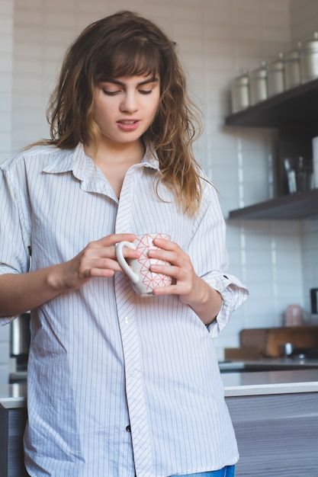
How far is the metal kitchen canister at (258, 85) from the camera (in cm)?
350.6
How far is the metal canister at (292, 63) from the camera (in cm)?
329.0
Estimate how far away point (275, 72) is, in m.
3.420
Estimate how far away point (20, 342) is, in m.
3.264
